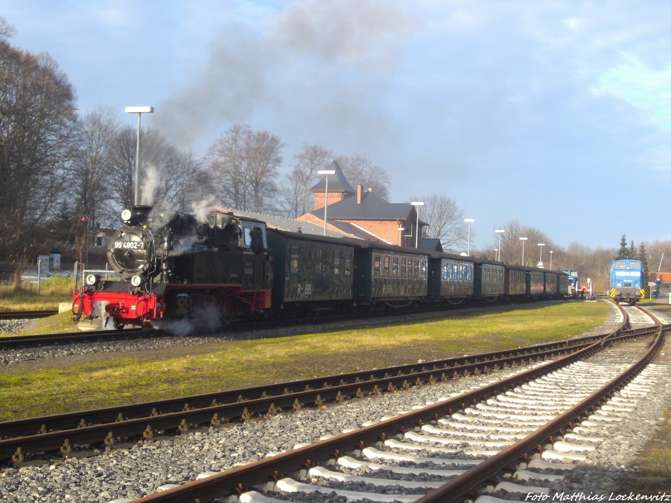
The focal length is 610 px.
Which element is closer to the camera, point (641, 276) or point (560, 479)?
point (560, 479)

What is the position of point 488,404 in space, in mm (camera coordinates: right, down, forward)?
(2269, 2261, 8969)

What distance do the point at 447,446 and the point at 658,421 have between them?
3.45 metres

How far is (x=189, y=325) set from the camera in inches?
655

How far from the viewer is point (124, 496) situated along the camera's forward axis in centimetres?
489

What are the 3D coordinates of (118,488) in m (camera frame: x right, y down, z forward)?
(-1.81, 1.98, 5.06)

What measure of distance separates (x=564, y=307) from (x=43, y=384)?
38857 millimetres

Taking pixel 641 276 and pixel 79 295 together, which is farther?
pixel 641 276

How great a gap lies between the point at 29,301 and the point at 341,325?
14.7 m

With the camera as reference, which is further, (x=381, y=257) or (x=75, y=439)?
(x=381, y=257)

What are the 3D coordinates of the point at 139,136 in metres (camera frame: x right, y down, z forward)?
(-6.51, -3.84, 20.16)

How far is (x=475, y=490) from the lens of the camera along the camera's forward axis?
192 inches

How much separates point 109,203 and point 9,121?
41.8ft

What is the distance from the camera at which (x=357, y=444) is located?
6.17 meters

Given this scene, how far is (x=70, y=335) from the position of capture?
48.6 feet

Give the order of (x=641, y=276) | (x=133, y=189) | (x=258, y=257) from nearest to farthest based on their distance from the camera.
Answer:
(x=258, y=257) < (x=133, y=189) < (x=641, y=276)

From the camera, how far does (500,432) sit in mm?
7207

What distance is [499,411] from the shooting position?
8.45 metres

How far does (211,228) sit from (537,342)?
10441 mm

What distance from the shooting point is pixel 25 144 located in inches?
1426

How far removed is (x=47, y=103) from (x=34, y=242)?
28.3 ft

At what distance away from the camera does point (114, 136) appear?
4272 cm

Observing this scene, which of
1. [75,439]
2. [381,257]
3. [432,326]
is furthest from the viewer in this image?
[381,257]
